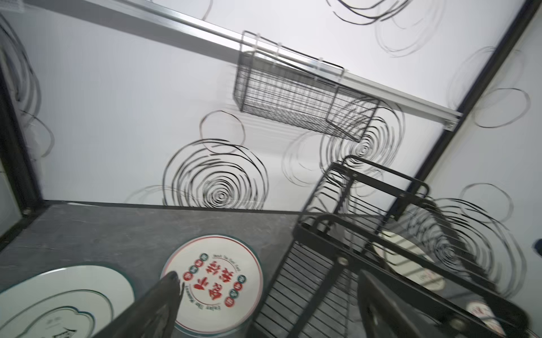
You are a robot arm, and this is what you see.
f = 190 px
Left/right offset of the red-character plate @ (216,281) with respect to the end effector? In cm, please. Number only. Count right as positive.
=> -10.2
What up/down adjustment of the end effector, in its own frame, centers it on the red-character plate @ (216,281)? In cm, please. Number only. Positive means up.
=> -26.6
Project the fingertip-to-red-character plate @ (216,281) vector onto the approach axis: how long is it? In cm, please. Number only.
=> 18.7
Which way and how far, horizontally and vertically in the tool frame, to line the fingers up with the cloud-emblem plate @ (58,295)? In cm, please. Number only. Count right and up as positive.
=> -32.8, -20.8
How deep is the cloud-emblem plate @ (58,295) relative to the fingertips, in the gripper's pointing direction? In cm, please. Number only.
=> 12.7
